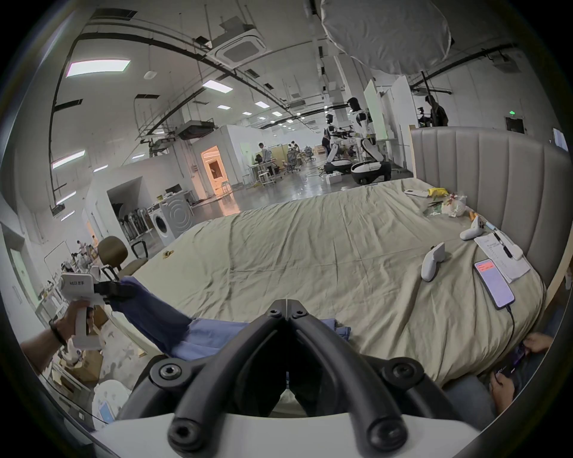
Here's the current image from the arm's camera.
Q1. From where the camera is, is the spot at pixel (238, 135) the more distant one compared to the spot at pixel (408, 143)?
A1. yes

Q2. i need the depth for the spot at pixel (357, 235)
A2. ~0.59 meters

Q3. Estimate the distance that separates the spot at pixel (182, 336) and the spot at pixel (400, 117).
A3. ~3.92 meters

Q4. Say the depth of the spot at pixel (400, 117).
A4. ~2.26 meters

